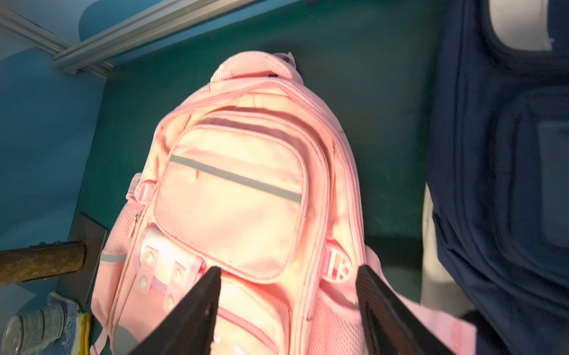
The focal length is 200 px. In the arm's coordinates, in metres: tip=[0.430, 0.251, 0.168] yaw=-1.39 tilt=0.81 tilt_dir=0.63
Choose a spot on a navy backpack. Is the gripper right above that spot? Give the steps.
Navy backpack: pixel (499, 153)
Spot straight below the gripper: (335, 258)
Gap right in the picture ≈ 0.127 m
Gap up in the picture ≈ 0.077 m
Picture right, in the arm's axes = (cos(yaw), sin(yaw)) = (cos(-1.39), sin(-1.39)) = (0.180, -0.984)
Picture up, in the arm's axes = (-sin(yaw), cos(yaw)) = (0.984, 0.180)
Move = gap right * picture right + gap up * picture up = 0.127 * (0.180, -0.984) + 0.077 * (0.984, 0.180) = (0.099, -0.111) m
Goal = tip + move = (0.430, 0.251) + (0.099, -0.111) = (0.529, 0.140) m
Distance to move = sqrt(0.099^2 + (-0.111)^2) = 0.149 m
Lined up (within 0.02 m)? 0.149 >= 0.02, so no
